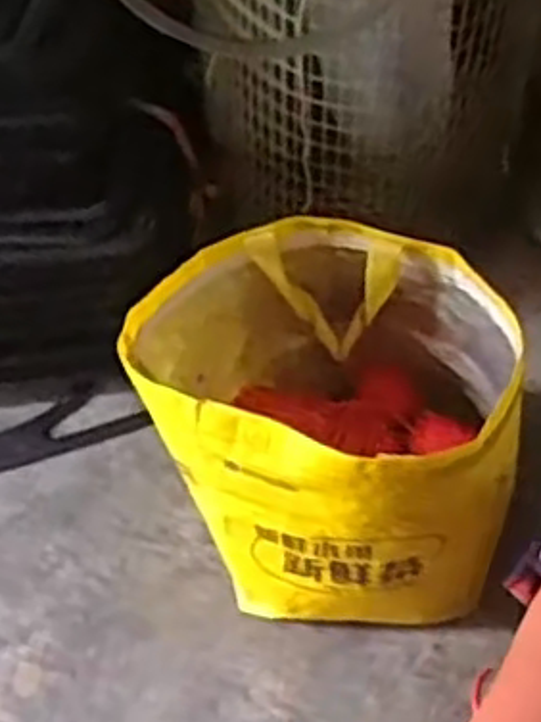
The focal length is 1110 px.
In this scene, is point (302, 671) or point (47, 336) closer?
point (302, 671)

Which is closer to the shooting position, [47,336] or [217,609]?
[217,609]

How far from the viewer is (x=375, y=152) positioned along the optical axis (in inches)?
35.79

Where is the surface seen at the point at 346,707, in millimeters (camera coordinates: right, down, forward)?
(59, 269, 853)

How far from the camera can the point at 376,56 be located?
81.4cm

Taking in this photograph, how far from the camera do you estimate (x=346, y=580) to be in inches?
31.81

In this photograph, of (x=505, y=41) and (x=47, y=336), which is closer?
(x=505, y=41)

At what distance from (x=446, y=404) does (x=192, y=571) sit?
0.257 meters

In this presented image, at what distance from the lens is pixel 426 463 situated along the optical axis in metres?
0.685

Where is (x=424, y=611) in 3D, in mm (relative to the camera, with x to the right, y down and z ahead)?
(120, 195, 853)

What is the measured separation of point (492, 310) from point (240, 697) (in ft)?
1.201

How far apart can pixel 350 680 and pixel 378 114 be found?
0.441 m

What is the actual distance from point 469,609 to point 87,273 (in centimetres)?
41.0

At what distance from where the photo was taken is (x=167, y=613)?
3.054 ft

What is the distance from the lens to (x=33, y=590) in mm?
951

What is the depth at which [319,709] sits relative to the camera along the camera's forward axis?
0.856 meters

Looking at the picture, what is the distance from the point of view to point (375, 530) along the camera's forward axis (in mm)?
745

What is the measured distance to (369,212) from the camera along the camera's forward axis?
100.9 centimetres

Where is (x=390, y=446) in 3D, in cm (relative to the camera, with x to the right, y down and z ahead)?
(9.7, 6.9, 89.5)

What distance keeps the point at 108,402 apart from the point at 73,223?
0.648ft

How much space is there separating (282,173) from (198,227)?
0.404 ft
